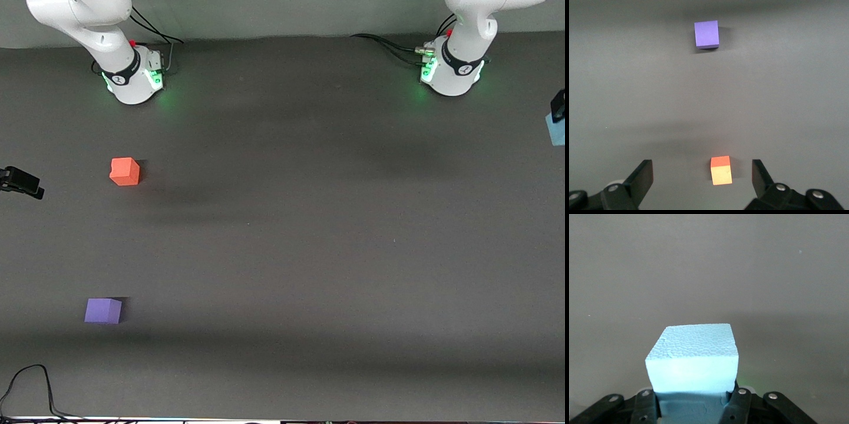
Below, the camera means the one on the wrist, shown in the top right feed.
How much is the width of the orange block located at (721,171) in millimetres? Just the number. 63
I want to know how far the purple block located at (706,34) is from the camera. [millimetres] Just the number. 446
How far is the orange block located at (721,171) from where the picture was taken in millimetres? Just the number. 525
